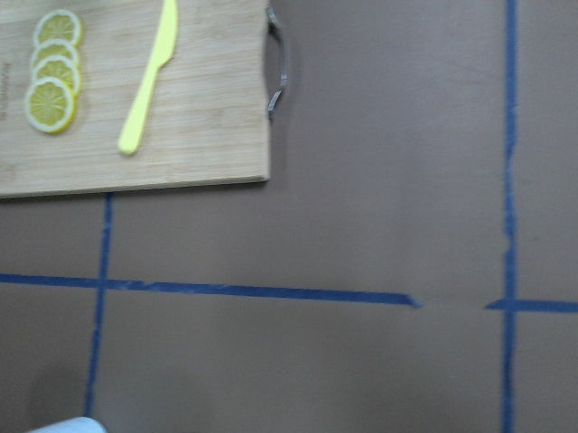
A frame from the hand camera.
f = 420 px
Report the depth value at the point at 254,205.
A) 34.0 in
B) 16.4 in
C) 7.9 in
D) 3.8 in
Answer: B) 16.4 in
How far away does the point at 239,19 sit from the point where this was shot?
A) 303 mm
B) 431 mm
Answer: B) 431 mm
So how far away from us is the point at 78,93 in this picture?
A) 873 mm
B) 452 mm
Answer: B) 452 mm
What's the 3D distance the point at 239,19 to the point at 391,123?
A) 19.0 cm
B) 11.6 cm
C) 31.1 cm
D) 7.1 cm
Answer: A) 19.0 cm
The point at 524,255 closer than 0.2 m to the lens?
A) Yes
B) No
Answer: B) No
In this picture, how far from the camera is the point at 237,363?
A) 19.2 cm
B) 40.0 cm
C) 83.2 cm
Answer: B) 40.0 cm
